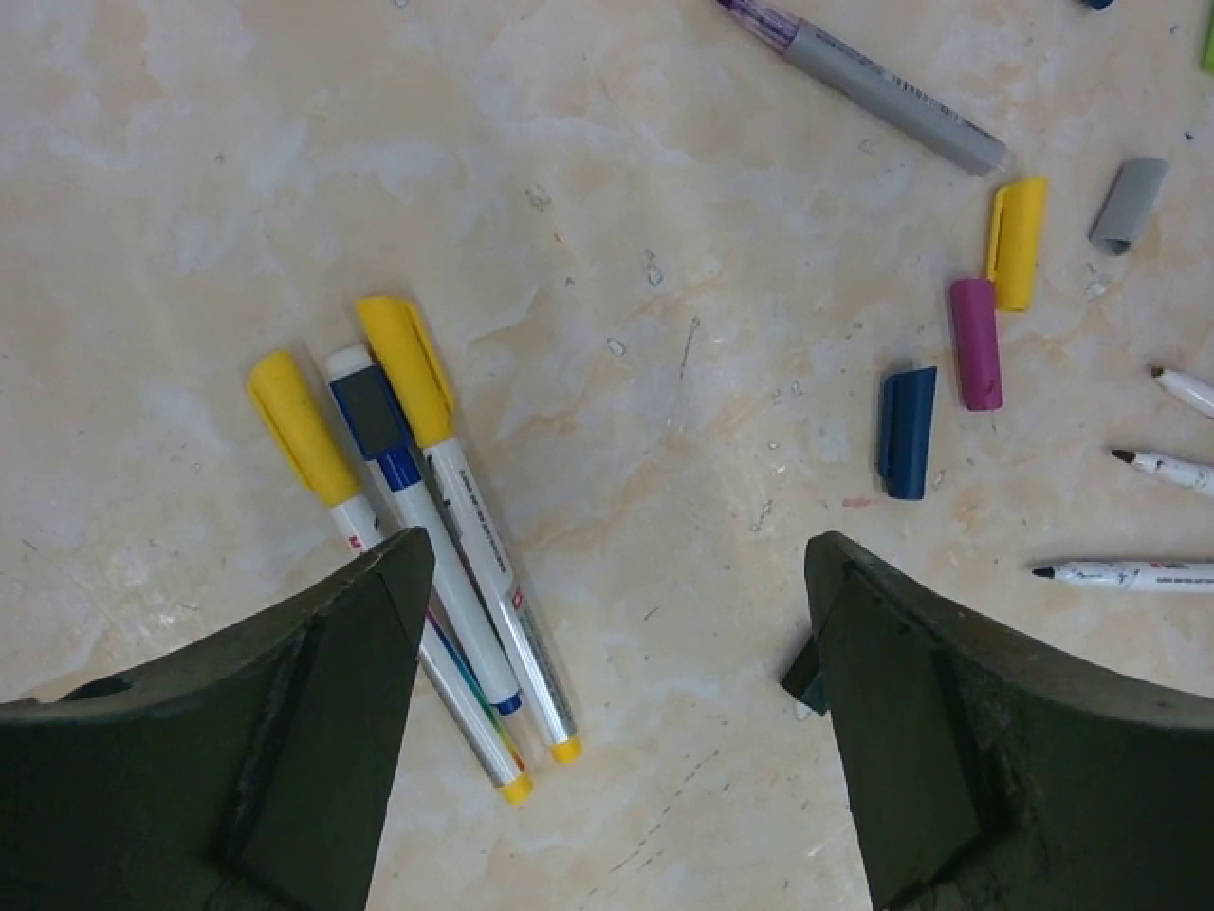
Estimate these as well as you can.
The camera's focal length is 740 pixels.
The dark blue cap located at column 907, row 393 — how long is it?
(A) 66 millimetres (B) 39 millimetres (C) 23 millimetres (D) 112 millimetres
B

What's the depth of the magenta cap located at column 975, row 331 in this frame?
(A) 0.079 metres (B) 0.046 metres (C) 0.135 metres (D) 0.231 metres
D

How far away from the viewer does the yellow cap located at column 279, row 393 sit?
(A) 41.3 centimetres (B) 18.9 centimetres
B

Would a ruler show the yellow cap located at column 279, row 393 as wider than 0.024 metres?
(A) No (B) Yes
A

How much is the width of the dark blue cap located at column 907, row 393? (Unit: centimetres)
1.4 centimetres.

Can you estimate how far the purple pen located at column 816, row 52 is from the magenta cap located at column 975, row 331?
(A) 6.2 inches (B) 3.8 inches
B

